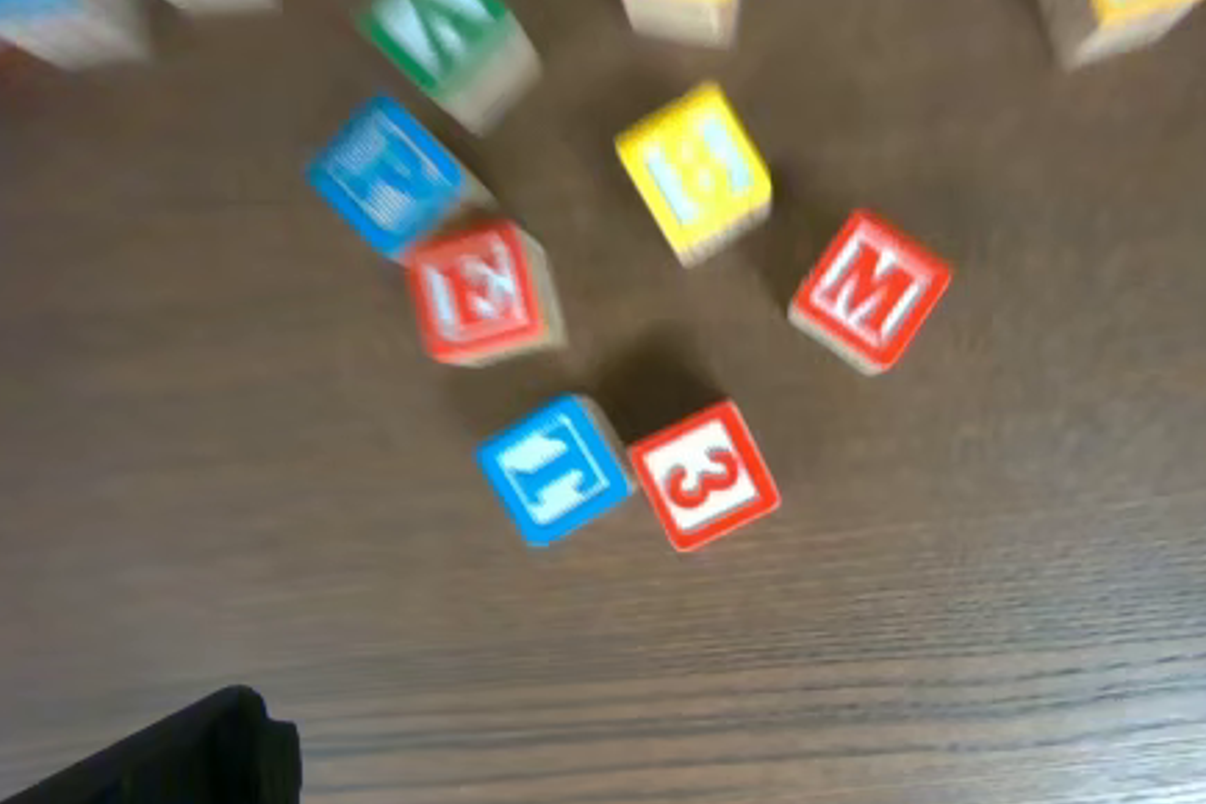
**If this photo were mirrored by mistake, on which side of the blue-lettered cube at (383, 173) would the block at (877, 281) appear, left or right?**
Left.

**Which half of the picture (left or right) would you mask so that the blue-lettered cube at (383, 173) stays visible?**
Right.

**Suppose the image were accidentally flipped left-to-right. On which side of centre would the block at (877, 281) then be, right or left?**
Left.

